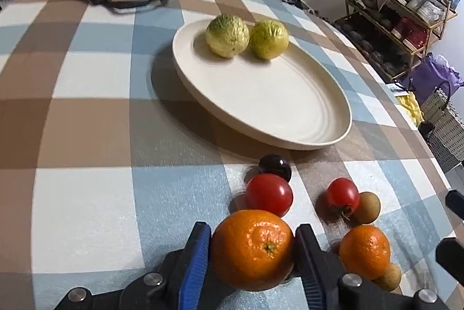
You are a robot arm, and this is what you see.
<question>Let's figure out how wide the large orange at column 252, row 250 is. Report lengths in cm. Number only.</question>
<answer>3.6</answer>
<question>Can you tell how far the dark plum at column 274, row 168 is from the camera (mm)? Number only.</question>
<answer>177</answer>
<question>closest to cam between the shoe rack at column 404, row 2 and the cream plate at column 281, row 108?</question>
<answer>cream plate</answer>
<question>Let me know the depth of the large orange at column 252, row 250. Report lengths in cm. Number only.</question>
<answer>10.5</answer>
